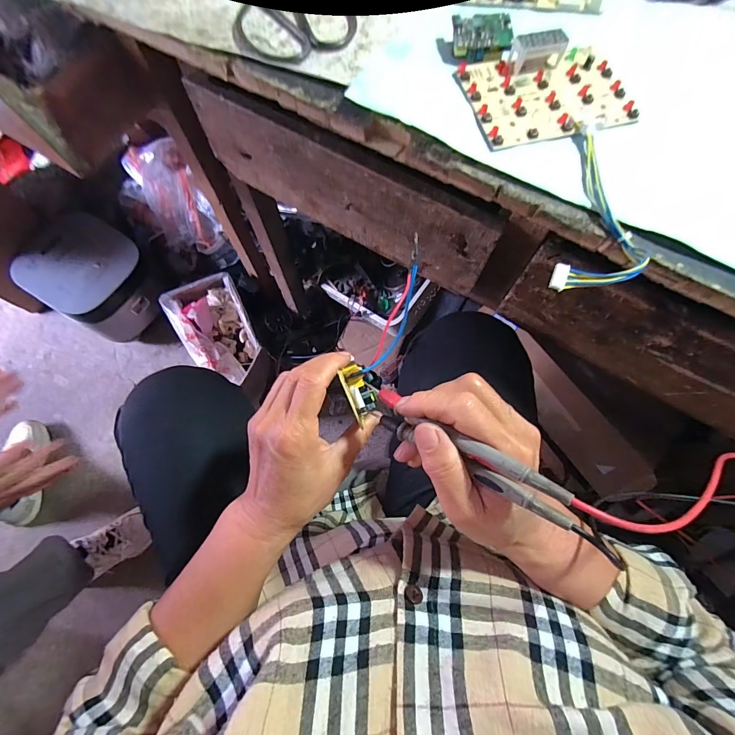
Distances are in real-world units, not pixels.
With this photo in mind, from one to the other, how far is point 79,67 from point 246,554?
0.605m

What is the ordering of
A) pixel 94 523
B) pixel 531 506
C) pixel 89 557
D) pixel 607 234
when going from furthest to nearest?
1. pixel 94 523
2. pixel 89 557
3. pixel 607 234
4. pixel 531 506

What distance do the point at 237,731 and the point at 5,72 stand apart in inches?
29.16

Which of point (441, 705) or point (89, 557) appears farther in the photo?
point (89, 557)

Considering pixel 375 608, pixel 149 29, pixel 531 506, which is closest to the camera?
pixel 531 506

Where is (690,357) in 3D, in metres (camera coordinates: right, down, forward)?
(0.315, -0.010, 0.350)

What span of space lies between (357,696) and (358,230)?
1.478 feet

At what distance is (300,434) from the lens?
24.6 cm

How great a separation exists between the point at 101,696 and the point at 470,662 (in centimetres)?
25.2

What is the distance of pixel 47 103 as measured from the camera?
435 millimetres

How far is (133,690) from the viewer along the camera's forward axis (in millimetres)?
240

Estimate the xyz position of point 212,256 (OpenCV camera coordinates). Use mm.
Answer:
(-453, -323, 1049)

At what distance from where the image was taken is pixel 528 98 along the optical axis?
0.288 m

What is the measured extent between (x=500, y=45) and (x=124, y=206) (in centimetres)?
110.8

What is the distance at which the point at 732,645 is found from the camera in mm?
258

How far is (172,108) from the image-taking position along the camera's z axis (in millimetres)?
521

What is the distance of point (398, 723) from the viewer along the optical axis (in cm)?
19.0

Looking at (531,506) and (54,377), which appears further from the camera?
(54,377)

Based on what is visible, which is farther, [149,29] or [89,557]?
[89,557]

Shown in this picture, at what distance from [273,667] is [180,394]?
12.46 inches

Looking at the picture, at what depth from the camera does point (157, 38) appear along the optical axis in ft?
1.077

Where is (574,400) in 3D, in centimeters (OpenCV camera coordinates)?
(33.2, 5.3, 57.6)

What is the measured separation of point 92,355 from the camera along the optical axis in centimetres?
111.1
